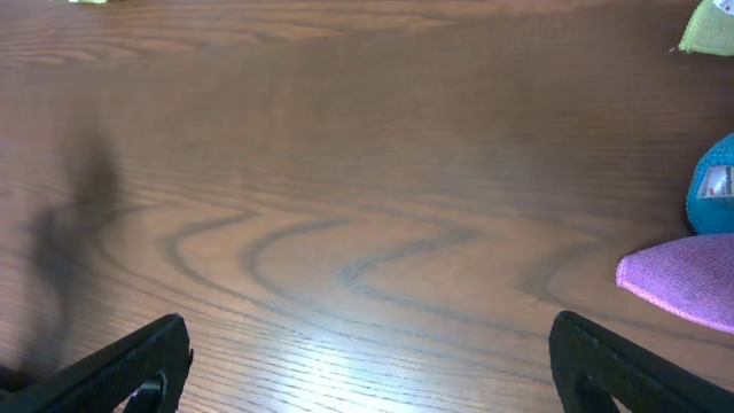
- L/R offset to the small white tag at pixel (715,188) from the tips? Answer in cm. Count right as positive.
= 22
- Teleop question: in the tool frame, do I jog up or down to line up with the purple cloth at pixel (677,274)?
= down
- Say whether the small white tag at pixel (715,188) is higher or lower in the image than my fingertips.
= higher
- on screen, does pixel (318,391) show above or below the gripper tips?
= below
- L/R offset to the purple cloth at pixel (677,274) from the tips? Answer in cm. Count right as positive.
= 19
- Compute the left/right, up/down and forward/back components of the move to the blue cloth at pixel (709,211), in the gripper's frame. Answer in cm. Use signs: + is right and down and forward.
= (21, 3, 14)
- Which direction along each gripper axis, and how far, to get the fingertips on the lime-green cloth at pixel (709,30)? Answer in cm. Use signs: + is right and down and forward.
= (22, -7, 20)
